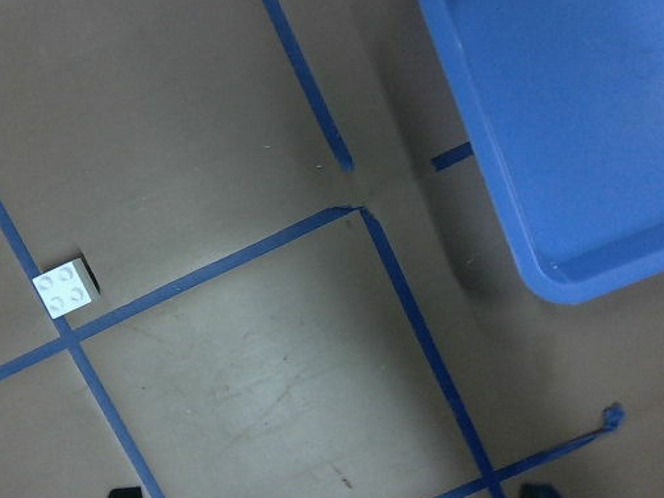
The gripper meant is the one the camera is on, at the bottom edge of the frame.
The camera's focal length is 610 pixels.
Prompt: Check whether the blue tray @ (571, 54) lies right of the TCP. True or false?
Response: true

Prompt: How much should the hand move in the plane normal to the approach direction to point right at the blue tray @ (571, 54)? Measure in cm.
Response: It's 18.4 centimeters right and 18.0 centimeters up.

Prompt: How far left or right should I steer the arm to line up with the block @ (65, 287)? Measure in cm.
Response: Maybe 17.6 centimeters left.

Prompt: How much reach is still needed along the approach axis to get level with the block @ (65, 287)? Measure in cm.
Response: Around 29.2 centimeters forward.

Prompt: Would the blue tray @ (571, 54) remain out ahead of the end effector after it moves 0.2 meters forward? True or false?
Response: true

